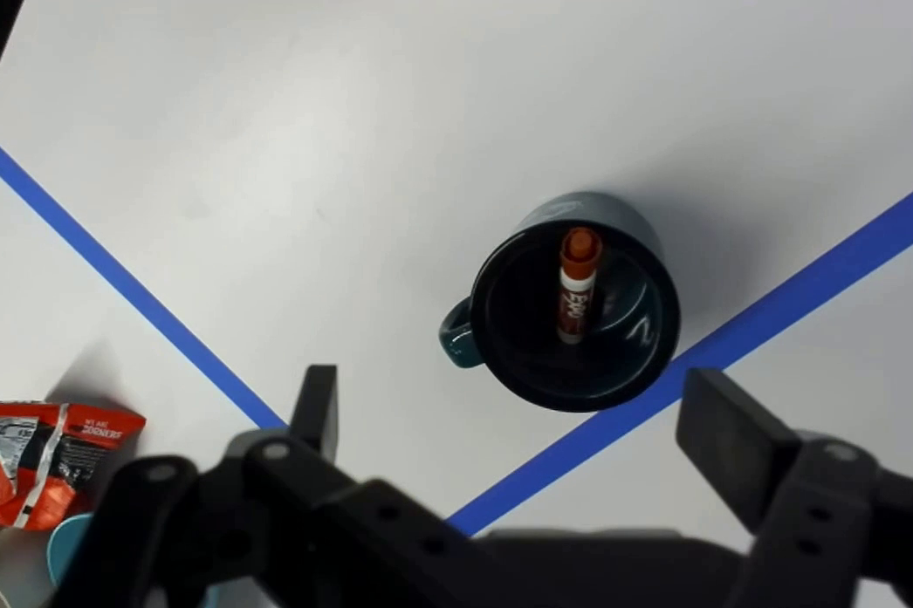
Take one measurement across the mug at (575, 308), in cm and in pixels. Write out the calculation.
Real size ~ 10.2 cm
Opposite edges: (494, 250), (662, 370)
Size in pixels = sqrt((662 - 494)**2 + (370 - 250)**2) = 206 px
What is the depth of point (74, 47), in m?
0.465
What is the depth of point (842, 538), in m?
0.086
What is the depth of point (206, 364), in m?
0.540
